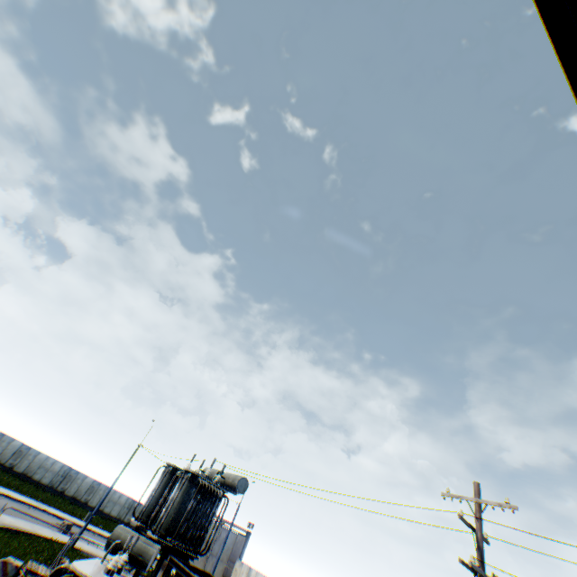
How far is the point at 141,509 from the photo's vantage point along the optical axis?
1505 cm

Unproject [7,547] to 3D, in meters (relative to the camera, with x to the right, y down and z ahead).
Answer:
(-15.55, 14.35, 15.98)

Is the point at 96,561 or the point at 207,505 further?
the point at 207,505

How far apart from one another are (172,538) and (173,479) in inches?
91.5

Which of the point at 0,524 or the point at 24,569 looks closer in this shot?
the point at 24,569

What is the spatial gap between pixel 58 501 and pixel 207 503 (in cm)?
3569

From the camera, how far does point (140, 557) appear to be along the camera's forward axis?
10258 millimetres

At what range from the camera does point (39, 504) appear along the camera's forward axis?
98.8ft

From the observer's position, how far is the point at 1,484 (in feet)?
99.7

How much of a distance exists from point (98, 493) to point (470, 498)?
5309 centimetres

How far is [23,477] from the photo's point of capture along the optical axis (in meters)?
38.4

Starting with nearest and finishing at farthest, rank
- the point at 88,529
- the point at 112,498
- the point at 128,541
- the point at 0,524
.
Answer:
the point at 128,541 → the point at 0,524 → the point at 88,529 → the point at 112,498

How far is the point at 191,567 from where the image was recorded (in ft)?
40.0

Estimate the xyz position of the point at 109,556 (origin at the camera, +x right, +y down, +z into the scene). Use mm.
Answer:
(-15498, 23228, 24984)

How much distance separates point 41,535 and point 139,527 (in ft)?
47.2

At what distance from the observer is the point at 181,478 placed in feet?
48.1

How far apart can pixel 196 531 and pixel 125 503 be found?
43.7 meters

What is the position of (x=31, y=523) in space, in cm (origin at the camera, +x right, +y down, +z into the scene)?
(-2037, 1858, 2283)

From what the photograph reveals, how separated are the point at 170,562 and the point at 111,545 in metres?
3.01

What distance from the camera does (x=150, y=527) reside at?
13.2 m

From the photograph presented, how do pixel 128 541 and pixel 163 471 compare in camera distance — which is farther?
pixel 163 471

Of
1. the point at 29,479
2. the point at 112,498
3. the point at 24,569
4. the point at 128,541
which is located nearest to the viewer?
the point at 128,541

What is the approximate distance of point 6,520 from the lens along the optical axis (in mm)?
20641
